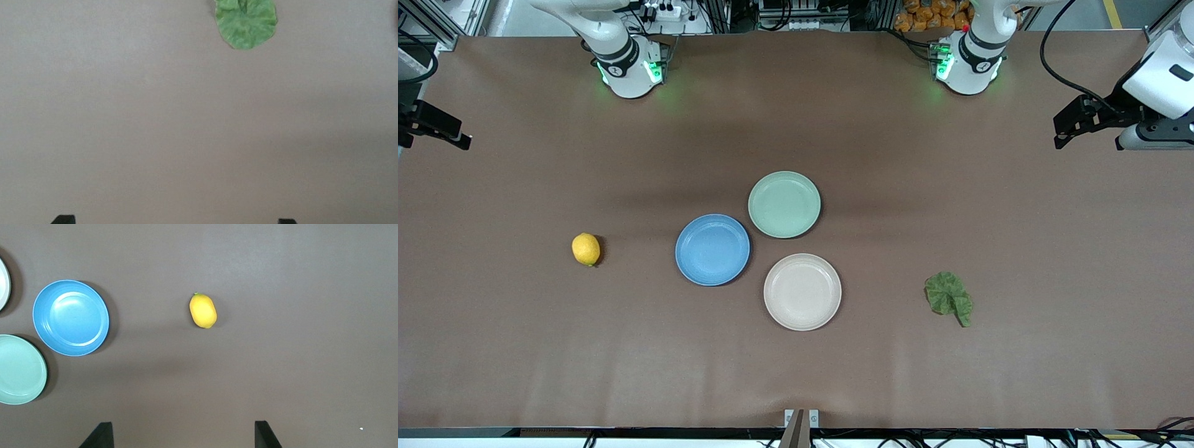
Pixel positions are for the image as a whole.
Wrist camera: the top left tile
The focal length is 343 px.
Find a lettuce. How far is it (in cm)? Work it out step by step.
Position in the image: (245, 19)
Opposite edges: (215, 8), (275, 5)
Span in pixels = √((275 - 215)² + (8 - 5)²) = 60 px
True span ≈ 10.6 cm
Distance from the camera = focal length × true span / span in pixels = 343 × 10.6 / 60 = 60.6 cm
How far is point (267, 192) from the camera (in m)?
0.65
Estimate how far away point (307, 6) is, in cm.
60.2
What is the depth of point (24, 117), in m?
0.65
